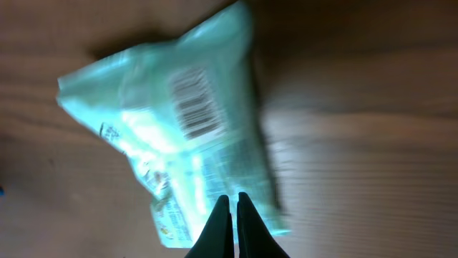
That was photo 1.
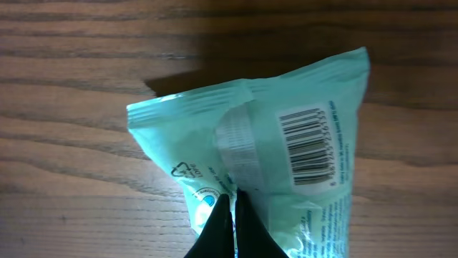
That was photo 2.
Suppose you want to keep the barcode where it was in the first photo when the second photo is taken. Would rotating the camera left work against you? Yes
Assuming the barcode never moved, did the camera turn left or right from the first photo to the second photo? Left
